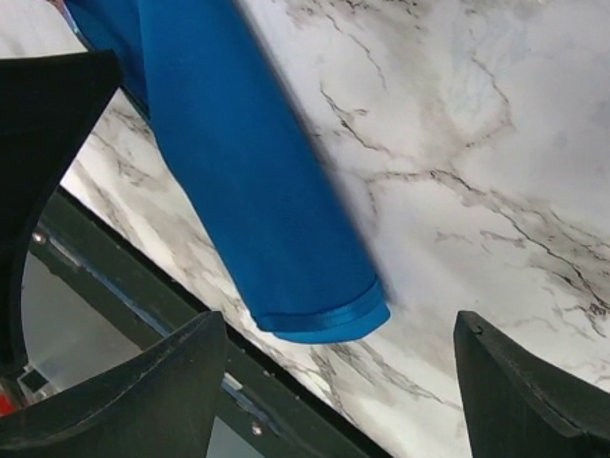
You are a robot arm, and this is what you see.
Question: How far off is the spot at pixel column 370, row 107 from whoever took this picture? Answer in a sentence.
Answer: I'd say 18.9 cm.

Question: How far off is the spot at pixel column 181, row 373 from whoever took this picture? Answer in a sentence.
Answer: I'd say 11.4 cm.

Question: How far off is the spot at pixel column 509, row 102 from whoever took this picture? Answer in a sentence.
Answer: I'd say 15.5 cm.

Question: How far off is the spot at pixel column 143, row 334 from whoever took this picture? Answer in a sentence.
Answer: I'd say 45.4 cm.

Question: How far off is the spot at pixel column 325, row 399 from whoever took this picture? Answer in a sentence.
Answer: I'd say 33.1 cm.

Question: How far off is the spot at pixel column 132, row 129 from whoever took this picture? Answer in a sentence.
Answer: I'd say 29.5 cm.

